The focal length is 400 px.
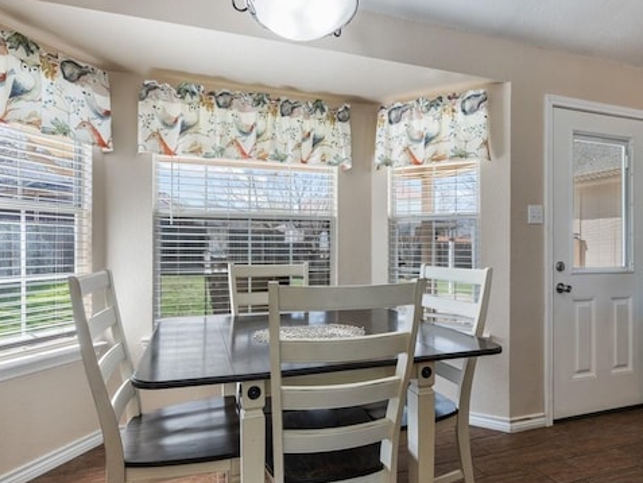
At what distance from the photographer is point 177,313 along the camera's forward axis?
8.14ft

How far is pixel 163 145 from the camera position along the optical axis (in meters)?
2.34

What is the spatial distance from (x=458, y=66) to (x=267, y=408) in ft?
6.95

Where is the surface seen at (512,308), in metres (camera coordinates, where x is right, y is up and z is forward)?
(1.15, -0.41, 2.46)

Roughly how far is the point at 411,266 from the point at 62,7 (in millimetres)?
2384

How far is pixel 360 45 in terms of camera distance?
7.12 feet

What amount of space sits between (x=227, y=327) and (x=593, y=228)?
244 cm

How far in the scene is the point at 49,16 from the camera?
5.88 ft

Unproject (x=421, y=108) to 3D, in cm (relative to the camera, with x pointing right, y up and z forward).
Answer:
(64, 86, 264)

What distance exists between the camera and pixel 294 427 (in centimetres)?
149

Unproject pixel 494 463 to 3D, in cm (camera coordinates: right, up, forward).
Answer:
(89, -115, 208)

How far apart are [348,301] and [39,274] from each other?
1.79 meters

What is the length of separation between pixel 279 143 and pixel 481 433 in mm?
2167

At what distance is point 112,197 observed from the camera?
7.71 ft

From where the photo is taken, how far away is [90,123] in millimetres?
2153

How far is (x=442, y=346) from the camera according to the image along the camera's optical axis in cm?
146

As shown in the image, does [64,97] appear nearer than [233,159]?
Yes

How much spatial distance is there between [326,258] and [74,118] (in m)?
1.71

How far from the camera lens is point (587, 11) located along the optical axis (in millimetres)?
2309

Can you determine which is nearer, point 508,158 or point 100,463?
point 100,463
